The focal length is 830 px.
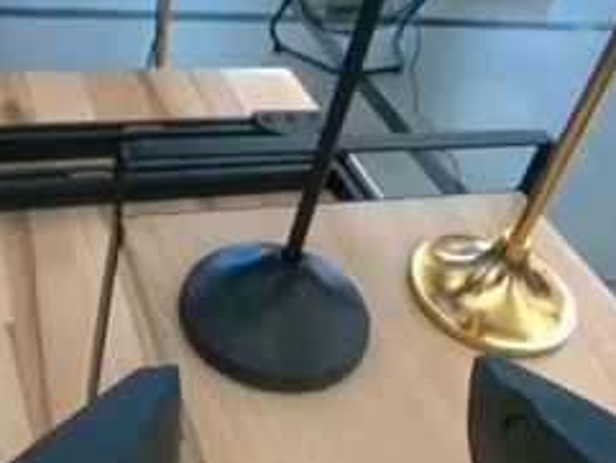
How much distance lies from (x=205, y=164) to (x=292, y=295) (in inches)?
12.46

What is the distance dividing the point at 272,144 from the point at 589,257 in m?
1.73

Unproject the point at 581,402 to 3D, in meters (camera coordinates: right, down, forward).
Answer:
(0.030, 0.019, 0.092)

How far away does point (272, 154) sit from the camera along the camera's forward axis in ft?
2.05

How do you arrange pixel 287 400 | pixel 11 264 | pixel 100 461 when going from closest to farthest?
1. pixel 100 461
2. pixel 287 400
3. pixel 11 264

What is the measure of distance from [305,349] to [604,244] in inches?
83.21

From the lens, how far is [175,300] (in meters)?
0.29

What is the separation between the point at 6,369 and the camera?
1.429 feet

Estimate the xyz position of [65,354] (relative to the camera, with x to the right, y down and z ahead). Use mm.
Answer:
(-135, 68, 453)

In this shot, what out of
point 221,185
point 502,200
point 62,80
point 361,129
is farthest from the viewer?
point 361,129

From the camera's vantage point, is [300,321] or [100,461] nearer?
[100,461]

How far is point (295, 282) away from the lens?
0.30m

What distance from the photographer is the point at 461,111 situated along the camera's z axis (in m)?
2.69

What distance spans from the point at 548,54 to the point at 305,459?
10.413 ft

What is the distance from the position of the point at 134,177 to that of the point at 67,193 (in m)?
0.05

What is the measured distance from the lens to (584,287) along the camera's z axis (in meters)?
0.36

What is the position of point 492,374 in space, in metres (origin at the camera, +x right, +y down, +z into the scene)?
(0.022, 0.017, 0.101)

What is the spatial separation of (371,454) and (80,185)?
0.35 meters

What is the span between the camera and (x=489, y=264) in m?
0.34

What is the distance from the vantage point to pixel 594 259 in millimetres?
2182

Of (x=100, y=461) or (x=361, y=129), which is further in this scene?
(x=361, y=129)

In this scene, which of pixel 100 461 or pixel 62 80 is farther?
pixel 62 80

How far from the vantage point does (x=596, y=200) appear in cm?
241.9
